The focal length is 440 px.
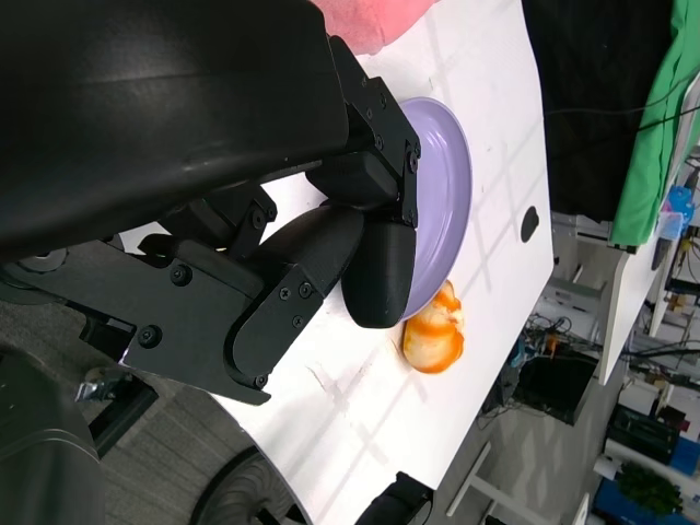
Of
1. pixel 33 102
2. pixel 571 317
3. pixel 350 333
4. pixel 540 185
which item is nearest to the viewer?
pixel 33 102

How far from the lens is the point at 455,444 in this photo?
0.719 m

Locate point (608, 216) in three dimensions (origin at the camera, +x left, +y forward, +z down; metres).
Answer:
(-0.602, 1.026, -0.111)

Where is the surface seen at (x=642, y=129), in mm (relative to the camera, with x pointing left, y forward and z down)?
(-559, 837, -260)

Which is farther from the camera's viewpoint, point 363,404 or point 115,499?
point 115,499

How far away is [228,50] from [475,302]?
23.73 inches

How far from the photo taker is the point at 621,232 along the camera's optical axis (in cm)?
101.6

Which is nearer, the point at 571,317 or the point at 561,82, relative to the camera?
the point at 561,82

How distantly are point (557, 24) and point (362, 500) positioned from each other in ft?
2.767

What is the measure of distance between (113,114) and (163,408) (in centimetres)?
126.3

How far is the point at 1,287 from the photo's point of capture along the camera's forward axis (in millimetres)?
66

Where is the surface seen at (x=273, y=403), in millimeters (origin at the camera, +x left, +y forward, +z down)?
(69, 365, 118)

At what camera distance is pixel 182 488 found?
1.266 meters

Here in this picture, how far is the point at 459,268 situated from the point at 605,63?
0.538 m

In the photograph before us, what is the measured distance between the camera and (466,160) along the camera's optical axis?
457 mm

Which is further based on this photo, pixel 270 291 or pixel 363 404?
pixel 363 404

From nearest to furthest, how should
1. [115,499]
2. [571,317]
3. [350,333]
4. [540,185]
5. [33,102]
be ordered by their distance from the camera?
[33,102], [350,333], [540,185], [115,499], [571,317]

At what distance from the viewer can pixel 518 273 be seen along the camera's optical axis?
2.438 ft

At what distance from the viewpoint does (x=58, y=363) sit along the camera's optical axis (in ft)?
3.054

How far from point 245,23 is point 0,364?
624mm

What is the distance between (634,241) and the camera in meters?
1.015

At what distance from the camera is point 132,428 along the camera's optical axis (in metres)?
1.097

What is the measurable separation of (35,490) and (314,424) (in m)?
0.244
